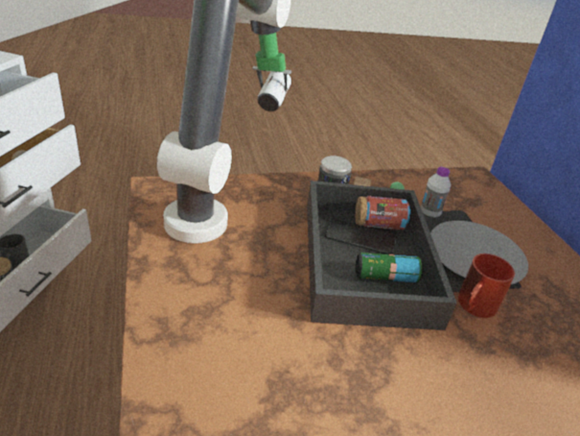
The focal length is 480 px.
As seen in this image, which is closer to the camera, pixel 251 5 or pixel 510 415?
pixel 510 415

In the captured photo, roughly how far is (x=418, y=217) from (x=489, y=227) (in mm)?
254

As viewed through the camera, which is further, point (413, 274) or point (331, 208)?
point (331, 208)

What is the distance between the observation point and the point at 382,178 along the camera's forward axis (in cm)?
134.9

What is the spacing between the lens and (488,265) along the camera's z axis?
96.0cm

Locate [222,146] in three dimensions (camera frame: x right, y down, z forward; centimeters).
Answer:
(-13.4, -14.3, 96.6)

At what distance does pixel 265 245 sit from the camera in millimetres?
1058

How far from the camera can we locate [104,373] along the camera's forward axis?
1.560m

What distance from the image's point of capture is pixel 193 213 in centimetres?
102.6

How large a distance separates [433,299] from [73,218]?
1.276m

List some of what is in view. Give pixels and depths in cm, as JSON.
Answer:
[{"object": "phone", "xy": [360, 236], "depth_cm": 109.8}, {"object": "jar", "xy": [382, 212], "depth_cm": 109.3}, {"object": "can", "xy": [272, 92], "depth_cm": 132.4}, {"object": "mug", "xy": [485, 287], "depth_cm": 89.8}]

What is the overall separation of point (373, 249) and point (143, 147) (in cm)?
199.0

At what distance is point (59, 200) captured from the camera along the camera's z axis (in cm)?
225.7

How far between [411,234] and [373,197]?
0.420 ft

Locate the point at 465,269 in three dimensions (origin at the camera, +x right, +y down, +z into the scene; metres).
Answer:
(0.391, 0.115, 1.043)

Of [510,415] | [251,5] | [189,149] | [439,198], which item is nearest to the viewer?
[510,415]

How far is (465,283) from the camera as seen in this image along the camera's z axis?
944 mm

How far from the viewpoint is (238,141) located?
9.506 ft
